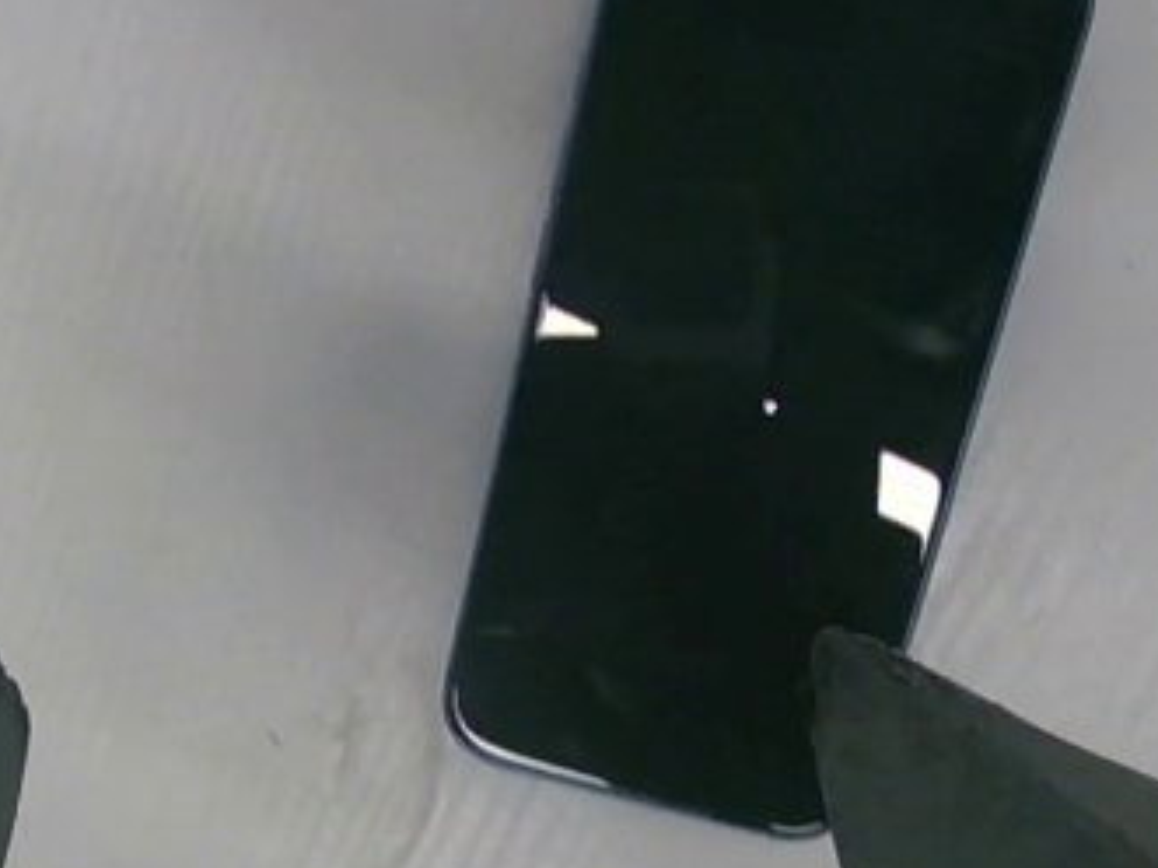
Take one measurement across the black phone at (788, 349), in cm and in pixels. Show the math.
Actual span ≈ 7.0 cm
Opposite edges: (536, 286), (977, 397)
Span in pixels = sqrt((977 - 536)^2 + (397 - 286)^2) = 455 px
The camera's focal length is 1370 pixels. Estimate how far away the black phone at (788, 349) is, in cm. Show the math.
Depth = focal length * actual span / span in pixels = 1370 * 7.0 / 455 = 21.1 cm
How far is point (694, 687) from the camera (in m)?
0.223
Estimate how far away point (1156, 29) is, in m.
0.204
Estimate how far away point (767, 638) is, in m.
0.219
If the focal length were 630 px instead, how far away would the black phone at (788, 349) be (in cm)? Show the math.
Depth = focal length * actual span / span in pixels = 630 * 7.0 / 455 = 9.7 cm
